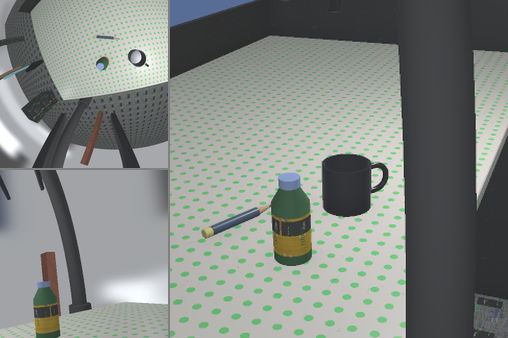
nearest to cam (point (86, 6)|point (110, 110)) = point (86, 6)
true distance the bottle near (102, 63) to the marker near (105, 37) (inches) = 6
point (39, 53) range from camera (inches) = 70
camera range to the mug near (137, 58) (inches) = 13
estimated depth of the marker near (105, 37) (inches) = 13
